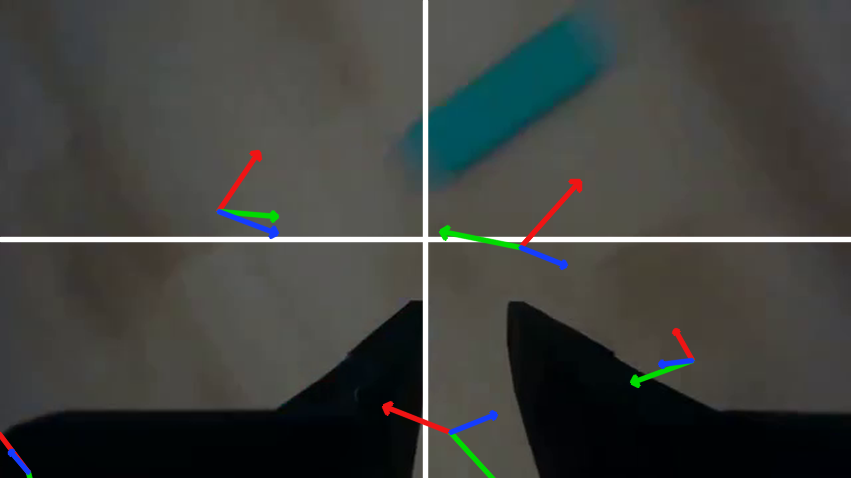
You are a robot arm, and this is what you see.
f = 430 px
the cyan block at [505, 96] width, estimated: 26 mm.
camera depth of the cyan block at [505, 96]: 160 mm.
